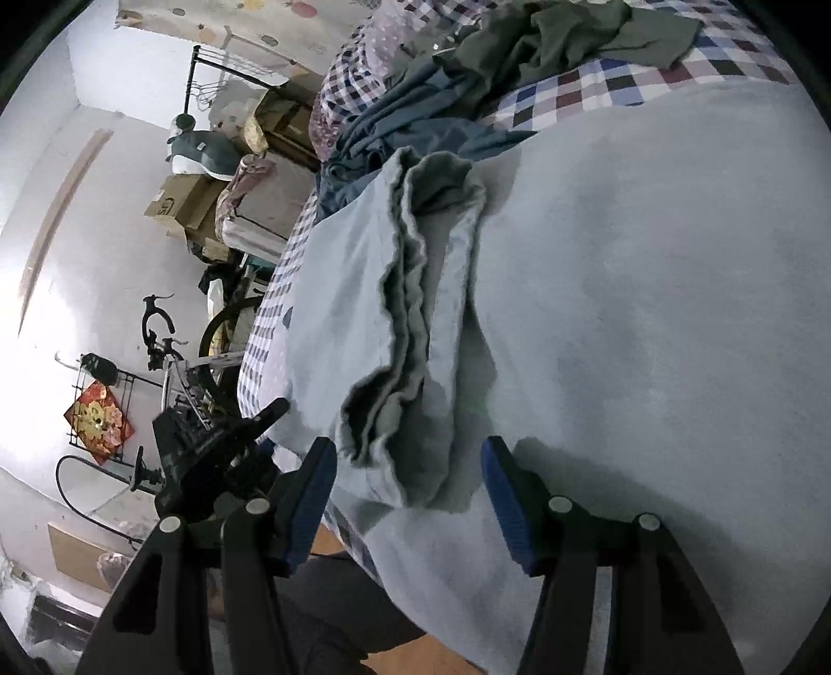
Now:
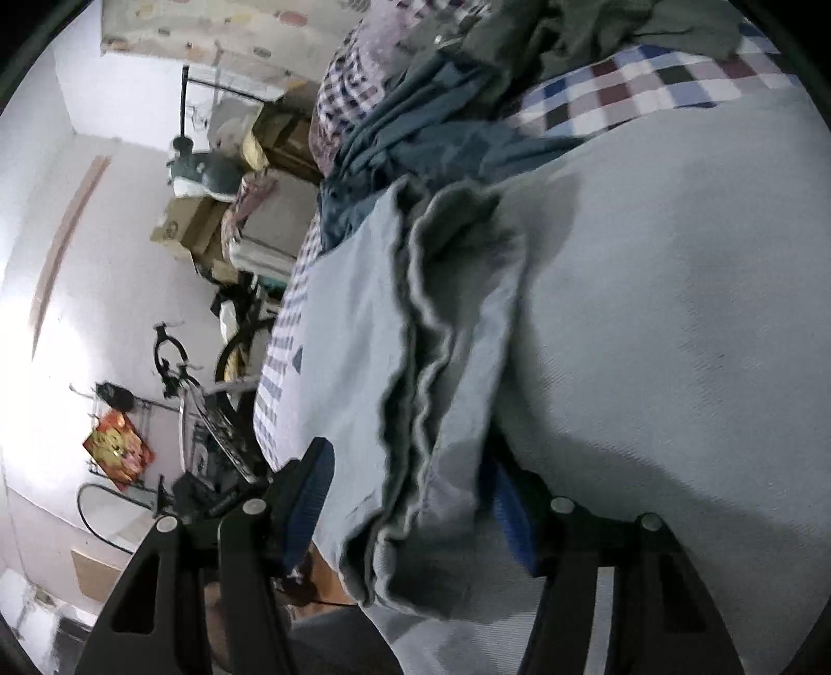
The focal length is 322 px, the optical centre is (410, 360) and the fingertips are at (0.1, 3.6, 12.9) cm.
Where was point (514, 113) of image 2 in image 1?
[491, 114]
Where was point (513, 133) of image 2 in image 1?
[486, 129]
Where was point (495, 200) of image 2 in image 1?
[468, 167]
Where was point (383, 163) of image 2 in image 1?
[378, 148]
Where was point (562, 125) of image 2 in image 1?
[525, 123]
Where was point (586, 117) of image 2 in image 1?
[544, 116]
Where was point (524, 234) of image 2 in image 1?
[485, 189]
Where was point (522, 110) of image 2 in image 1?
[497, 111]
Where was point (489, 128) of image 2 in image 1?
[468, 124]
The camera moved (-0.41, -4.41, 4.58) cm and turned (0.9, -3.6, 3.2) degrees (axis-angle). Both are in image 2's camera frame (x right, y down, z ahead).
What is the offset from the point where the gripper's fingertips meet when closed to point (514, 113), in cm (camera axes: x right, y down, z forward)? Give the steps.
Same point in image 1: (491, 114)
Lens distortion: too large to triangulate
Depth ≈ 20.0 cm
Right of the camera ≈ 8.8 cm
Down from the camera ≈ -20.8 cm
From the fingertips = (right, down, depth) - fingertips = (8.8, -20.8, 20.0) - (0.1, 3.6, 12.9) = (8.7, -24.4, 7.1) cm
Between the fingers? no
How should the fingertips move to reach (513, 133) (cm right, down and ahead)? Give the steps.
Same point in image 1: (486, 129)
Lens distortion: too large to triangulate
Depth ≈ 17.8 cm
Right of the camera ≈ 7.4 cm
Down from the camera ≈ -16.2 cm
From the fingertips = (right, down, depth) - fingertips = (7.4, -16.2, 17.8) - (0.1, 3.6, 12.9) = (7.3, -19.8, 4.9) cm
Between the fingers? no
